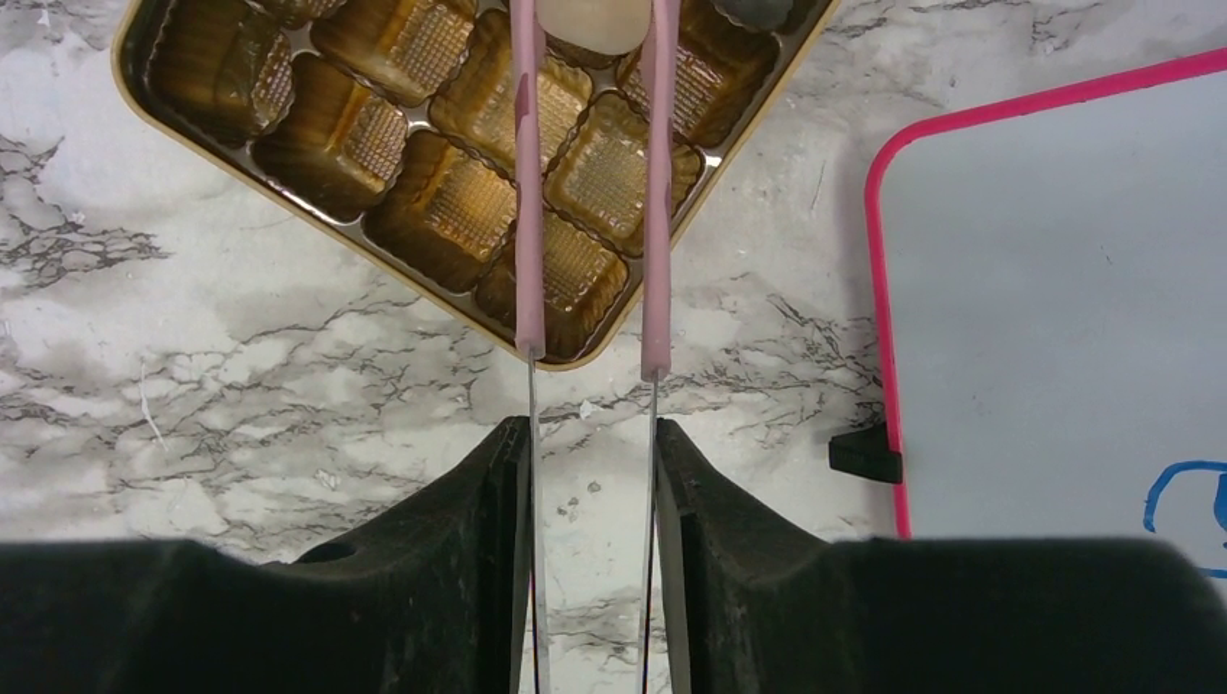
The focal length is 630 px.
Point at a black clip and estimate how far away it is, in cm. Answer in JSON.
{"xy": [865, 451], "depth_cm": 25.8}
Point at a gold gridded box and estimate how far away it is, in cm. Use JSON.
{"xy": [405, 159], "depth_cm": 23.0}
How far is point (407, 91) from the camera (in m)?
0.237
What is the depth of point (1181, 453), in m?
0.192
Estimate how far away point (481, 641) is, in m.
0.085
